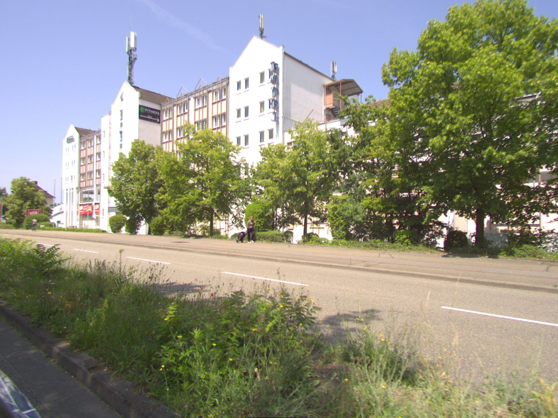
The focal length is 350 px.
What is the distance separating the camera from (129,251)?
17580mm

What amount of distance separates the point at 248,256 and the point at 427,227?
9.04m

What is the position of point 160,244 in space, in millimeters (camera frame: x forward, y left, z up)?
(21568, 7387, -2126)

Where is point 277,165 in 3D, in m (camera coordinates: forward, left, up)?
(20.38, 0.12, 2.47)

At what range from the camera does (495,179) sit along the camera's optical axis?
12214mm

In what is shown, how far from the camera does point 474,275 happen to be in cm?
956

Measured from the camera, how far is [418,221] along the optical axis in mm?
15831

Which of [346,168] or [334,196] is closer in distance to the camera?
[334,196]

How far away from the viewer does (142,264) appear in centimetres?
1157

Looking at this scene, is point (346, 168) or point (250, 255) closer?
point (250, 255)

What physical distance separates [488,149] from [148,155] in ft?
89.0

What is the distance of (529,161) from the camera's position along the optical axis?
13.7m

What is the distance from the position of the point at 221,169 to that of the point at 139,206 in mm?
11274

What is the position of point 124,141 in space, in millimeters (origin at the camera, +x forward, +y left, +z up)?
(46404, 20717, 8789)

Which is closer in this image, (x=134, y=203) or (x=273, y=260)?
(x=273, y=260)

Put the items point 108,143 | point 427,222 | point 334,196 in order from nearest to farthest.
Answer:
1. point 427,222
2. point 334,196
3. point 108,143

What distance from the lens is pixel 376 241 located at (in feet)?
54.3

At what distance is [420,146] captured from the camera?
16.6 meters

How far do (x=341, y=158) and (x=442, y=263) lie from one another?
9.48m

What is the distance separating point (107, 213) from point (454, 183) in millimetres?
47729

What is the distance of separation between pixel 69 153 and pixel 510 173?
2919 inches

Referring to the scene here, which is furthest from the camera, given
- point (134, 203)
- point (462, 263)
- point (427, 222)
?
point (134, 203)

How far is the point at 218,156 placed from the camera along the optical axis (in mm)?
25322
